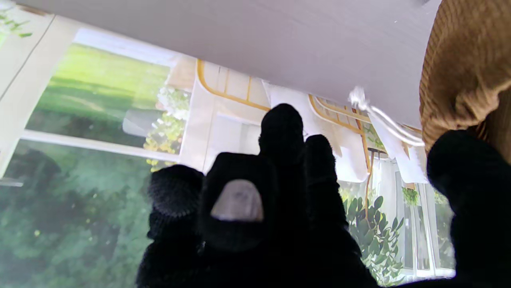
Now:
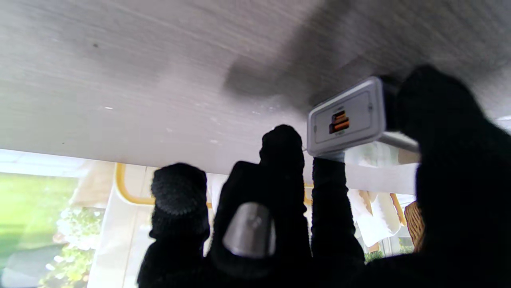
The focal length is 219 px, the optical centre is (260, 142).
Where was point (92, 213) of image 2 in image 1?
[182, 94]
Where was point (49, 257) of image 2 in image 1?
[153, 118]
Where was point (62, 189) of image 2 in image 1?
[159, 72]
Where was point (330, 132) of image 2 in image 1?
out of view
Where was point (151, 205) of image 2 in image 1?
[224, 98]
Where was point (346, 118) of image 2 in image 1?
out of view
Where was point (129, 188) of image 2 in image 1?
[207, 81]
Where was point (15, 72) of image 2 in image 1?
out of view
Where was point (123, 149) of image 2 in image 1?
[224, 10]
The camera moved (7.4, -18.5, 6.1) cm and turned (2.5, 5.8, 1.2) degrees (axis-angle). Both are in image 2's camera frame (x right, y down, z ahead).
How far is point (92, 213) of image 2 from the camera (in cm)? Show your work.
In image 1: (182, 94)
Lens distortion: small
Corrected for the turn = (182, 94) rotated by (-2.5, -5.8, -1.2) degrees = (156, 104)
Shift in y = 104 - 213 = -109 px
Pixels from centre = 104 - 142 = -38 px
Depth = (focal length · move down - pixels from centre · move ahead) / shift = (219 · (-18.5) - (-38) · 6.1) / (-109) = (-4051.5 - (-231.8)) / (-109) = -3819.7 / (-109) = 35.0 cm
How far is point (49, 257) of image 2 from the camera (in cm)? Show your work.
In image 1: (153, 118)
Lens distortion: small
Corrected for the turn = (153, 118) rotated by (-2.5, -5.8, -1.2) degrees = (124, 129)
Shift in y = 129 - 257 = -128 px
Pixels from centre = 129 - 142 = -13 px
Depth = (focal length · move down - pixels from centre · move ahead) / shift = (219 · (-18.5) - (-13) · 6.1) / (-128) = (-4051.5 - (-79.3)) / (-128) = -3972.2 / (-128) = 31.0 cm
